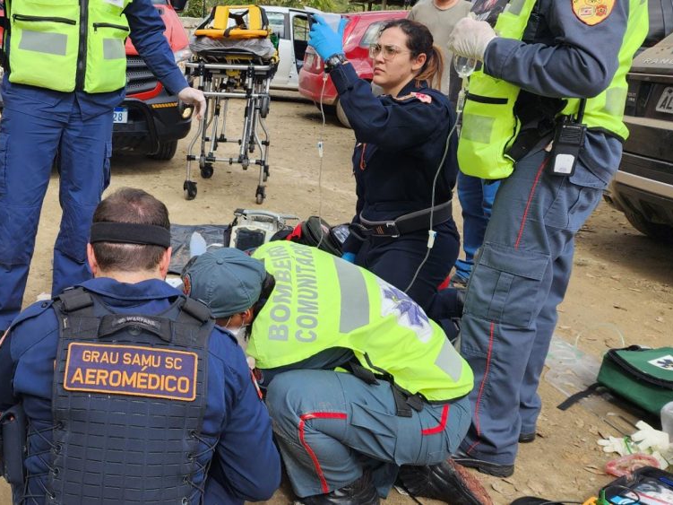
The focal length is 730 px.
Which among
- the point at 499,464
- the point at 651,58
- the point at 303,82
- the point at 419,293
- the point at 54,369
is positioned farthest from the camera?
the point at 303,82

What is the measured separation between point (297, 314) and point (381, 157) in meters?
1.30

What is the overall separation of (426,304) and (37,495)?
6.67 feet

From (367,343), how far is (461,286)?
7.56 ft

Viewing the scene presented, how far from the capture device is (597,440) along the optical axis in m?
3.17

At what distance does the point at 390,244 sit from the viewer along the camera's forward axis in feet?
10.9

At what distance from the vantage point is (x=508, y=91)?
8.21ft

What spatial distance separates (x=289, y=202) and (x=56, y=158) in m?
2.90

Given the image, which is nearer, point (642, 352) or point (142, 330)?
point (142, 330)

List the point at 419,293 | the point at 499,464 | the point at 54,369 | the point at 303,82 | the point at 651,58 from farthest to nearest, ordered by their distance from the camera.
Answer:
1. the point at 303,82
2. the point at 651,58
3. the point at 419,293
4. the point at 499,464
5. the point at 54,369

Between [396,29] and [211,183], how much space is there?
372 centimetres

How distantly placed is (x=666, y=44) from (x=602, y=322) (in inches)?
78.8

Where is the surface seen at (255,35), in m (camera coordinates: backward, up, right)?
(-5.87, 1.74, -0.65)

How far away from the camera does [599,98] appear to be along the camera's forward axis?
2507 millimetres

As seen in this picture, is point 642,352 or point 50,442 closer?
point 50,442

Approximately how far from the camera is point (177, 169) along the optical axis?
23.0ft

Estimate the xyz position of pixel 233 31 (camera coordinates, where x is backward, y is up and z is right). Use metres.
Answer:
(-5.82, 1.76, -0.82)

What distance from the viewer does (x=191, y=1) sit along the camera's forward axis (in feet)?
91.9

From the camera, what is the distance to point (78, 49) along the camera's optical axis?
324cm

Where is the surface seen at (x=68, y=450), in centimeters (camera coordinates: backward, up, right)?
(-161, -44, -59)

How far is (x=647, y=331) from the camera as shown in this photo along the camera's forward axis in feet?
14.3

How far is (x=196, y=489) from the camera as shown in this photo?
68.6 inches

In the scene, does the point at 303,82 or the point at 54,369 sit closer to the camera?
the point at 54,369
